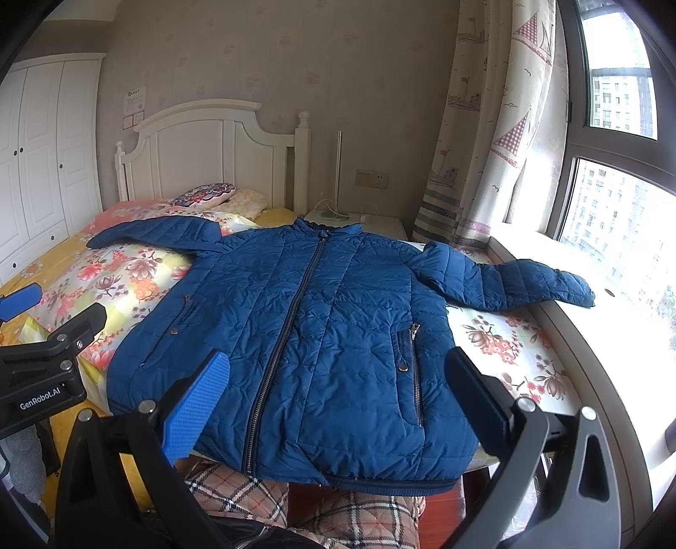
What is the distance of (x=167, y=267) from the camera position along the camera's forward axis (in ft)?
1.672

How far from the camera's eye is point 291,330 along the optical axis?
368mm

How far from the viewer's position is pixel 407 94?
3.453 ft

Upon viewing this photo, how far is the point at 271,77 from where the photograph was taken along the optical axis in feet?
3.506

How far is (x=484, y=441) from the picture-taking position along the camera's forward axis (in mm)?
69

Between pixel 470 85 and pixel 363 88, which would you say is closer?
pixel 470 85

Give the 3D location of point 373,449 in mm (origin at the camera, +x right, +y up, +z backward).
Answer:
(37, -171, -224)

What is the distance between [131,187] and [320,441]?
6.993 ft

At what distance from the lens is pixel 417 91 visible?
1032 mm

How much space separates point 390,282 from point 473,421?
41.0 cm

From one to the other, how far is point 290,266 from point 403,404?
1.190ft

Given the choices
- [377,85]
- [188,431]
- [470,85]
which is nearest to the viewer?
[188,431]

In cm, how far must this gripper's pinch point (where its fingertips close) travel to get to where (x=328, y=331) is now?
23.8

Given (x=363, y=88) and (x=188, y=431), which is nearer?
(x=188, y=431)

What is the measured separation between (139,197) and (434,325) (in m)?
2.063

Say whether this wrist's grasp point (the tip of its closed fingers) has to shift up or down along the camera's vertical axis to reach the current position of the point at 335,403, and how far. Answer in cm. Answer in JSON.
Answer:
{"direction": "down", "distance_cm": 9.7}

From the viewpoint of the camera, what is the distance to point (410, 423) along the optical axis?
24.8cm

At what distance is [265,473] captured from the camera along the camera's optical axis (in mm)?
215

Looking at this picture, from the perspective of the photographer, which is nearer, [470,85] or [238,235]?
[238,235]

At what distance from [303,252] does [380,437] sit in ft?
1.462

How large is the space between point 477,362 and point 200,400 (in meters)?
0.383

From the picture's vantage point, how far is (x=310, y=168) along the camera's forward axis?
4.340ft

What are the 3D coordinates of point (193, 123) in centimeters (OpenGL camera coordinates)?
(-85.4, 93.2, -118.6)

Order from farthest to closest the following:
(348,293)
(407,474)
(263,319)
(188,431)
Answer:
(348,293)
(263,319)
(407,474)
(188,431)

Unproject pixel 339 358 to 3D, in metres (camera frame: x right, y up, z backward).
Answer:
(0.002, -0.099, -0.322)

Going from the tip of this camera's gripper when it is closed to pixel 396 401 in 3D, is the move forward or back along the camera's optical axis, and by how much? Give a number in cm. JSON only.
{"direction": "forward", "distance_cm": 14.5}

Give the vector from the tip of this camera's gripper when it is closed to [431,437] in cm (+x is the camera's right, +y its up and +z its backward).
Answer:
(10.0, -13.4, -10.5)
